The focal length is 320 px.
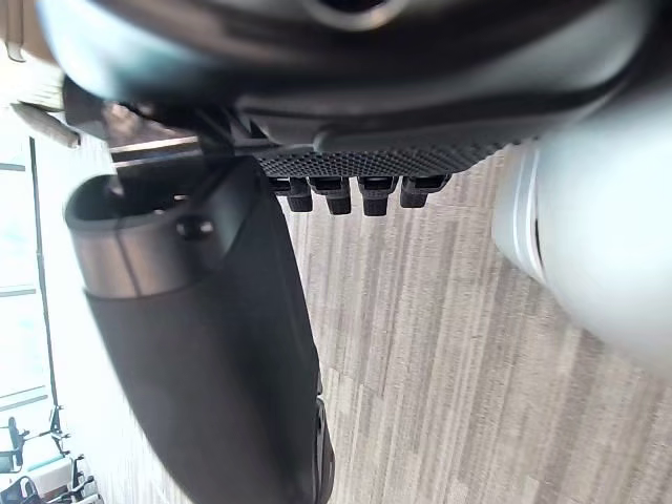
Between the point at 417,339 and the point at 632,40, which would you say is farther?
the point at 417,339

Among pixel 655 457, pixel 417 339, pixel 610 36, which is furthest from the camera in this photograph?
pixel 417 339

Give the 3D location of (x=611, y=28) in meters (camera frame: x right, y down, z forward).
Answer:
(0.036, -0.031, 0.041)

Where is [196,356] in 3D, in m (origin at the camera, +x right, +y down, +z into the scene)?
(-0.024, 0.016, 0.052)

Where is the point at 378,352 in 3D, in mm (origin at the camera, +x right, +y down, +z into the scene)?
(84, 233, 772)

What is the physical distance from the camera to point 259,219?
5.9cm

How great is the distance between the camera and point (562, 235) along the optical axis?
0.184 metres

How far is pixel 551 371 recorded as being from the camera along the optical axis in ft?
1.815

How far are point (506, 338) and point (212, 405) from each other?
0.645m

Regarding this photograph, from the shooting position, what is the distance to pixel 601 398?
512mm

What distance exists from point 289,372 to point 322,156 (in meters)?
0.047

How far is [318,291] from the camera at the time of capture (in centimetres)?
87.4

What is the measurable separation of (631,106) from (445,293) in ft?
1.997

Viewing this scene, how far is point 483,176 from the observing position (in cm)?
61.0

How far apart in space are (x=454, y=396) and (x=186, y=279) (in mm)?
724

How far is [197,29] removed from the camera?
0.037m

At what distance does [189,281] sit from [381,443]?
0.866 meters

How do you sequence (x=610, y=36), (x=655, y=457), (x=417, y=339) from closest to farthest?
(x=610, y=36)
(x=655, y=457)
(x=417, y=339)

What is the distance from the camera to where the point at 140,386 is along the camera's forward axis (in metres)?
0.053

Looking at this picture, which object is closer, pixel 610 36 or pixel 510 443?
pixel 610 36

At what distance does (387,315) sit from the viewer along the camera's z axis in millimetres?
751

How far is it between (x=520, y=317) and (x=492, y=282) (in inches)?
3.00

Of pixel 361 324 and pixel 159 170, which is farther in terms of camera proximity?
pixel 361 324
